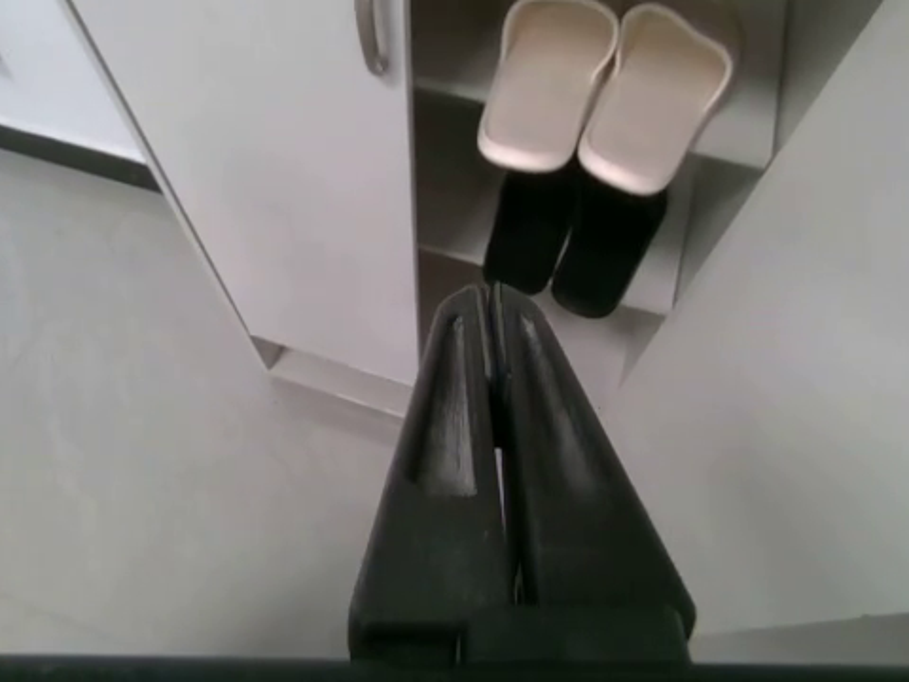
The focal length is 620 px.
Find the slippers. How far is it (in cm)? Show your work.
Position in the image: (648, 107)
Edge pixels: (608, 79), (698, 132)
Size in the image = √((698 - 608)² + (132 - 79)²) = 104 px
Physical size ≈ 8.2 cm
Distance = focal length × physical size / size in the image = 620 × 8.2 / 104 = 48.9 cm
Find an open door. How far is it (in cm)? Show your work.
Position in the image: (843, 341)
Edge pixels: (830, 80), (830, 618)
Size in the image = 618 - 80 = 538 px
Physical size ≈ 33.2 cm
Distance = focal length × physical size / size in the image = 620 × 33.2 / 538 = 38.3 cm
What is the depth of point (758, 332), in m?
0.45
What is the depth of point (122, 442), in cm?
104.1
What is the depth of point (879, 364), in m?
0.34
